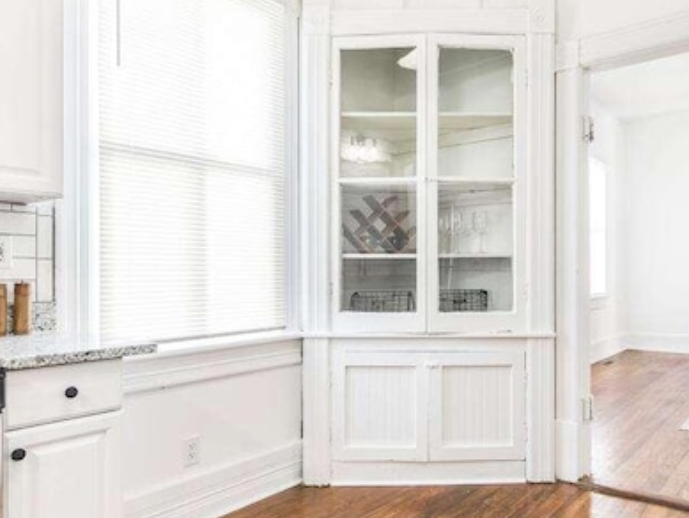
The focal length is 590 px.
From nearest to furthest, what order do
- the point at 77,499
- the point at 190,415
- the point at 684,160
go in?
1. the point at 77,499
2. the point at 190,415
3. the point at 684,160

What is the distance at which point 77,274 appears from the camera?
98.1 inches

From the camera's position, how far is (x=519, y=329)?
3.13 m

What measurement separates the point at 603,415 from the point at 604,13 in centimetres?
297

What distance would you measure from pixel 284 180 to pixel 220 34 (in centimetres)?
78

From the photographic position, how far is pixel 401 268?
3.28 meters

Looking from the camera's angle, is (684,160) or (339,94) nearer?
(339,94)

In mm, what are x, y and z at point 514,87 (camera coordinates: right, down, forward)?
(952, -952, 3192)

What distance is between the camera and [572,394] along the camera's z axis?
10.1 feet

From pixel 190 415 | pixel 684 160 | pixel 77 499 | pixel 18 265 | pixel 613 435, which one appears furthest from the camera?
pixel 684 160

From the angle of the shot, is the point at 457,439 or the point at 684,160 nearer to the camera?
the point at 457,439

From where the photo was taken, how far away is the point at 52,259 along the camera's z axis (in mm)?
2444

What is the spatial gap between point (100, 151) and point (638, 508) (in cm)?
296

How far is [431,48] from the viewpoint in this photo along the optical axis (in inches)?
126

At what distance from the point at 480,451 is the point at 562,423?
0.48m

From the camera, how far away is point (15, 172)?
81.4 inches

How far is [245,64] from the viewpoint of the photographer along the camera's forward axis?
3.15 m

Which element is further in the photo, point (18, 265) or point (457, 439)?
point (457, 439)

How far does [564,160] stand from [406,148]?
882mm

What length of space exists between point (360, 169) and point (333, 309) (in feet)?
2.62

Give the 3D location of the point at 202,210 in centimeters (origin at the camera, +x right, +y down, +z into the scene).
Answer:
(-67, -23, 297)

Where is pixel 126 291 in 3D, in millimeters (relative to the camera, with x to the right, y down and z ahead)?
(-928, 144, 2679)

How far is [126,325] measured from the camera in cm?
268
